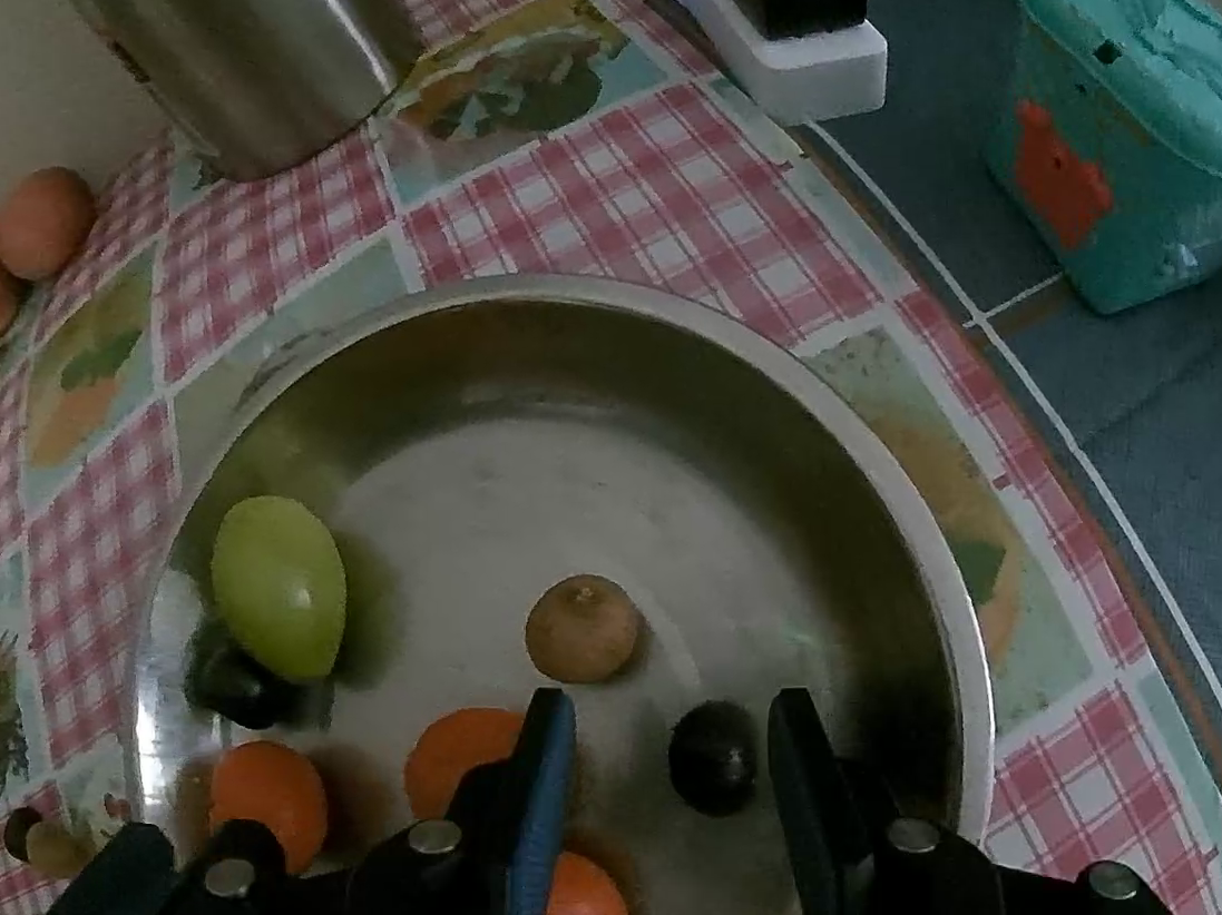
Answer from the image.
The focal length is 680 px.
Give me the width of the small brown fruit at [585, 625], please. A rough figure will do.
0.03 m
What depth would a depth sensor at the camera report for the metal bowl at [486, 444]?
1) 0.37 m
2) 1.39 m
3) 0.71 m
4) 0.19 m
4) 0.19 m
